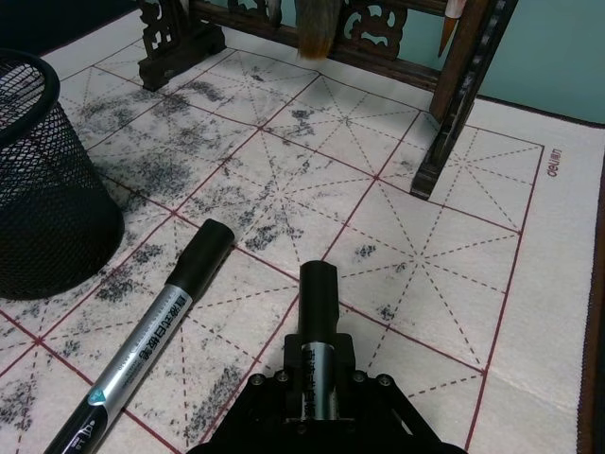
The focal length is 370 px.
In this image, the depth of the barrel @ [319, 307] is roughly 6.5 in.
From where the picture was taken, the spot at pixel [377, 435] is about 4.2 in away.
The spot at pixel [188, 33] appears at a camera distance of 13.3 in.
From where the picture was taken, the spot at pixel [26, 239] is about 6.9 in away.
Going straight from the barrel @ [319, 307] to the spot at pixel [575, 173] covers 9.2 in.
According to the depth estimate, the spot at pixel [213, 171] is 10.6 in from the camera.
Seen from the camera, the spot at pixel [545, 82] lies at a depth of 12.5 in.
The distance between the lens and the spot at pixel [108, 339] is 7.6 in.
